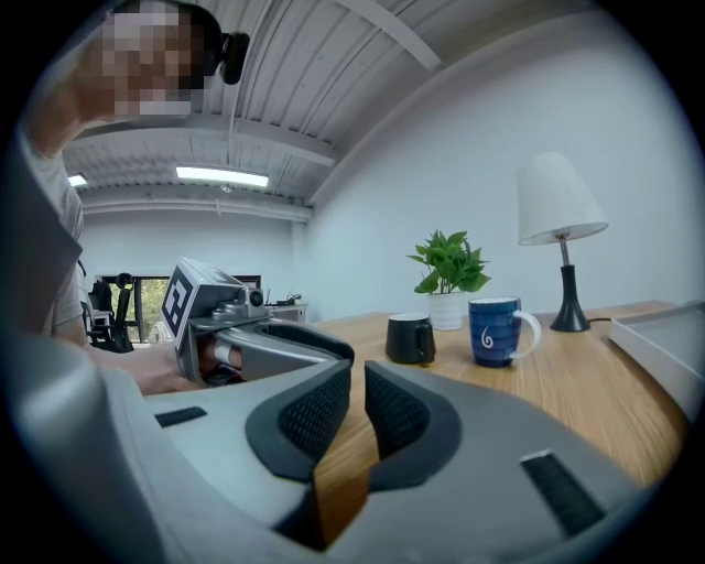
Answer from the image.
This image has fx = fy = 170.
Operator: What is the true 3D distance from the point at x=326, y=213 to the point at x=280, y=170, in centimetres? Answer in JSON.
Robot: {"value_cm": 111}
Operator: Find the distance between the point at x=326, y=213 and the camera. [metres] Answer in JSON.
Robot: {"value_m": 2.37}
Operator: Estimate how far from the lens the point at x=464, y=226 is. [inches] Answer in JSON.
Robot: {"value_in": 36}
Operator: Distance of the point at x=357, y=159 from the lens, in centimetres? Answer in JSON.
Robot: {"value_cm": 178}
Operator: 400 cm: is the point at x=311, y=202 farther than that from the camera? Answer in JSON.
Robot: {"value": false}
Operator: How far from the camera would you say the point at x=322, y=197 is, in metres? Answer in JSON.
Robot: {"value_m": 2.51}
